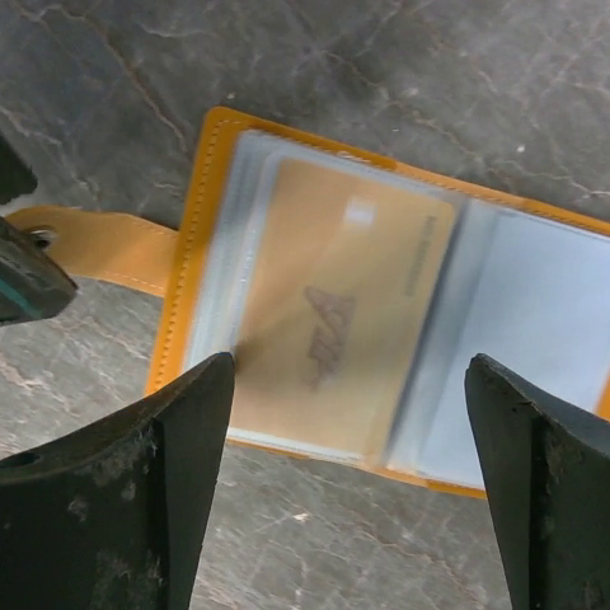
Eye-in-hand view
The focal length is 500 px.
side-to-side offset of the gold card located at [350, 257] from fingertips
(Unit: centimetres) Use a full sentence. Measured left/right from the fingertips, the gold card located at [350, 257] sits 0.1 cm right.
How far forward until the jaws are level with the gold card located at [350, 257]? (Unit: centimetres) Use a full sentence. The along-axis distance from the fingertips to the gold card located at [350, 257] works out to 2.9 cm.
